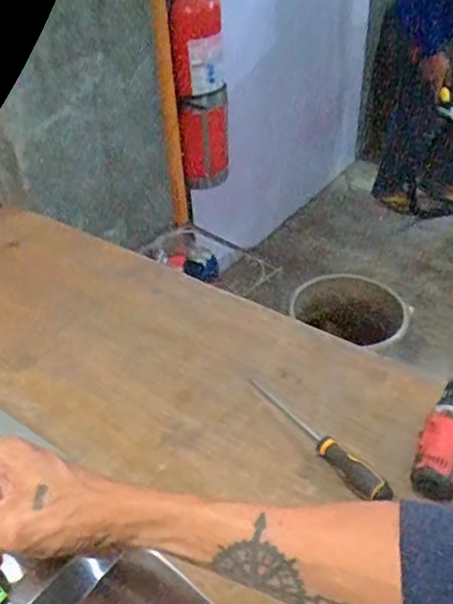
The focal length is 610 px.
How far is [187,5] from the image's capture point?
149.3 cm

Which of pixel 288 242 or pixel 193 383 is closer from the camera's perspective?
pixel 193 383

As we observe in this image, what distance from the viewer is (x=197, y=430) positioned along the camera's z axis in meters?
0.82

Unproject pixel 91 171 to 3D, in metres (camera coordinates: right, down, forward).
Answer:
(-0.302, -0.293, 1.353)

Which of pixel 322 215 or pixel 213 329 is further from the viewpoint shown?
pixel 322 215

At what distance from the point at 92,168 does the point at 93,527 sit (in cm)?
109.2

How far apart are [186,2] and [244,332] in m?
0.96

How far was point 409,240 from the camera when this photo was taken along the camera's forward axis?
2375 millimetres

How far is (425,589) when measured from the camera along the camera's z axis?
317mm

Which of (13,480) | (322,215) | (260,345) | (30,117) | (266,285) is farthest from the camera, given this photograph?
(322,215)

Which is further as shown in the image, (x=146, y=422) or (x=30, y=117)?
(x=30, y=117)

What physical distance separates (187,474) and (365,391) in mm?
273

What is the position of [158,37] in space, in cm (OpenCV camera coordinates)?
(-15.8, -61.2, 139.7)

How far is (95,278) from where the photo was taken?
1.06m

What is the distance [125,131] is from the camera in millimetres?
1394

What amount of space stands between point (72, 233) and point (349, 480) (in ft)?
2.31

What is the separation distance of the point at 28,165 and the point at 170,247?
1.451 feet

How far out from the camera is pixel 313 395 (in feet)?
2.78

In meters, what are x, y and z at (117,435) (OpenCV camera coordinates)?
(-0.145, 0.176, 0.808)

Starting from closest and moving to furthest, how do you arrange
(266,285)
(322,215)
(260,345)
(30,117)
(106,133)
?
(260,345) < (30,117) < (106,133) < (266,285) < (322,215)

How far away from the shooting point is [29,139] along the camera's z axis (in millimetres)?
1188

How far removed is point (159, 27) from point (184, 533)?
50.24 inches

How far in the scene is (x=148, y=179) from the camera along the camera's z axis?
1.48 meters
